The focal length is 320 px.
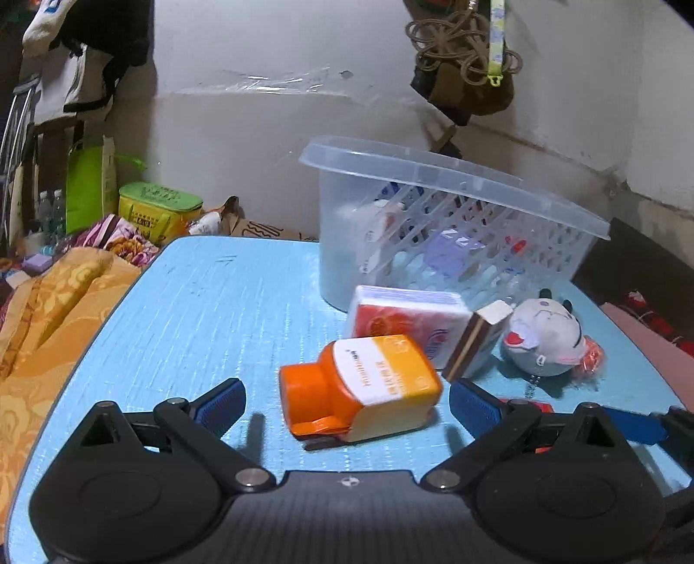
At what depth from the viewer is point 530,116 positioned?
32.64 inches

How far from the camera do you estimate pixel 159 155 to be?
85.2 centimetres

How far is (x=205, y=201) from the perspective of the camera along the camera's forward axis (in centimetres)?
95.5

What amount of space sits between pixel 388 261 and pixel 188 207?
0.841m

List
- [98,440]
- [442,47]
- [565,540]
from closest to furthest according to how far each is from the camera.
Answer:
[565,540], [98,440], [442,47]

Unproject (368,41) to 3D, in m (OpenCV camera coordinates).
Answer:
(0.066, -0.786, 0.717)

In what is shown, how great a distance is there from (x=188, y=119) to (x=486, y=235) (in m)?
0.994

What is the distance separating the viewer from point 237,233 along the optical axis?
97.0 centimetres

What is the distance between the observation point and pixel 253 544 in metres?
0.040

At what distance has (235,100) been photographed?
31.19 inches

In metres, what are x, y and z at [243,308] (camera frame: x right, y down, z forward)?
(-0.082, 0.001, 0.248)

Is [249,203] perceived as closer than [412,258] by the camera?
No

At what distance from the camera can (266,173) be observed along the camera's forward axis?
0.926 metres

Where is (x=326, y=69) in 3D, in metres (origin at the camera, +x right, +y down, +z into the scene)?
(-0.057, -0.702, 0.764)

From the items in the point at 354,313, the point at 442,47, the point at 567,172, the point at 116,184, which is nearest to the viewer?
the point at 354,313

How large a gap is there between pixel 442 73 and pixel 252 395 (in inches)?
31.43

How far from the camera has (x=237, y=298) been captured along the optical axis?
0.846 ft

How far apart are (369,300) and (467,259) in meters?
0.102

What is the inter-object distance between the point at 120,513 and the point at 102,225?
3.016ft

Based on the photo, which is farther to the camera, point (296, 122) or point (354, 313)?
point (296, 122)

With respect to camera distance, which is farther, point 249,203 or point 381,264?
point 249,203

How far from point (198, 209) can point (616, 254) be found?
1522 mm

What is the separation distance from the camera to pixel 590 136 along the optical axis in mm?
838
